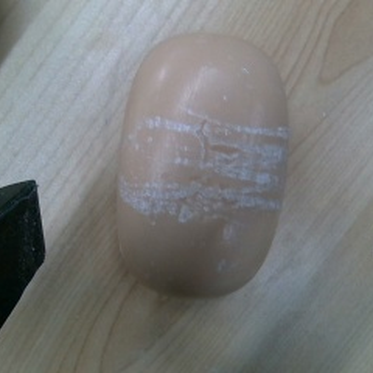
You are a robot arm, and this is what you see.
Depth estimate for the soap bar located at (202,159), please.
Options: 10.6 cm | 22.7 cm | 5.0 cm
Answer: 10.6 cm
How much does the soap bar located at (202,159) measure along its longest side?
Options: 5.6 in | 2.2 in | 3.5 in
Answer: 3.5 in
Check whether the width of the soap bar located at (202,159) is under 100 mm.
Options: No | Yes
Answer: Yes
